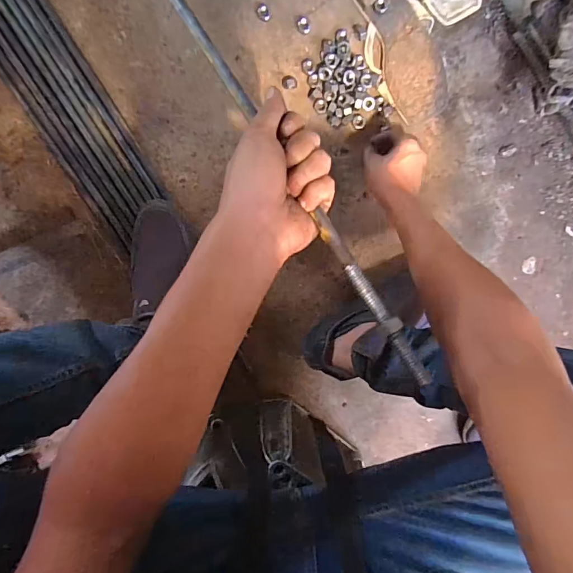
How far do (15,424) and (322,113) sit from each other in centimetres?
53.4

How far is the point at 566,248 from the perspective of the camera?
66.0cm

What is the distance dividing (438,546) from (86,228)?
0.593 m

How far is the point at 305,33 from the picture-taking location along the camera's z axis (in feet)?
1.960

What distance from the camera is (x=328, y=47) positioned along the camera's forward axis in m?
0.599

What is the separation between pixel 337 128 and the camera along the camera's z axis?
61.3 cm

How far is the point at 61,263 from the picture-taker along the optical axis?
0.635 meters

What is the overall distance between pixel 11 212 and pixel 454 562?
2.289 ft

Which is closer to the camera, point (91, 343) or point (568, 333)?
point (91, 343)

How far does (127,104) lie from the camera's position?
1.960 ft

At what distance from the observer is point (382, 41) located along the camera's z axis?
59.5 centimetres

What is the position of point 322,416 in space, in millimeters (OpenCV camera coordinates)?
(59, 212, 679)

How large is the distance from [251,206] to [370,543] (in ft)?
0.997

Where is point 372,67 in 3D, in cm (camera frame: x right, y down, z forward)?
(12.9, -32.4, 60.2)

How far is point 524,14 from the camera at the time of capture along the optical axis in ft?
1.846

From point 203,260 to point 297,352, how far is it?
0.408 meters

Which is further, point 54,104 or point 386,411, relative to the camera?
point 386,411

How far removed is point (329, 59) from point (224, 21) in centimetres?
16.1

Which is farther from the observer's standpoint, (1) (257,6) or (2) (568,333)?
(2) (568,333)

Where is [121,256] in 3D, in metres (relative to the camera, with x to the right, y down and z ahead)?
(-0.249, -0.045, 0.634)

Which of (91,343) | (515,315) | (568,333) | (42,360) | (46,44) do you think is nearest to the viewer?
(515,315)

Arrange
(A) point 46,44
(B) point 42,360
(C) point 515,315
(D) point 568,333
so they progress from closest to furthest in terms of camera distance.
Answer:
1. (C) point 515,315
2. (B) point 42,360
3. (A) point 46,44
4. (D) point 568,333

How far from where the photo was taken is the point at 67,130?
23.34 inches
